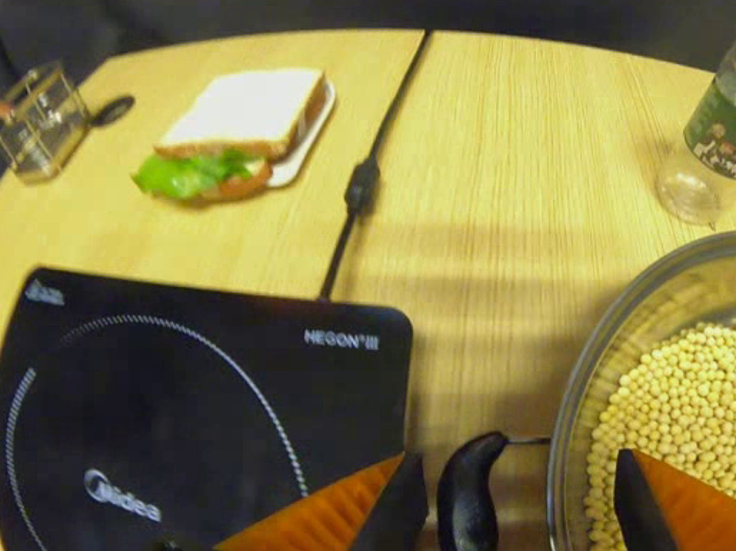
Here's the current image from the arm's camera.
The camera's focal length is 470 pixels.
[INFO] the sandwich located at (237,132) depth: 290 mm.
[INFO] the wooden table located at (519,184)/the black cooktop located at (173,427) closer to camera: The black cooktop.
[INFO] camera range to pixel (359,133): 333 mm.
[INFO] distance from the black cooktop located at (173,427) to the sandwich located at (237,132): 210 mm.
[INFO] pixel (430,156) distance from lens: 312 mm.
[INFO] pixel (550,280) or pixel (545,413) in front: Pixel (545,413).
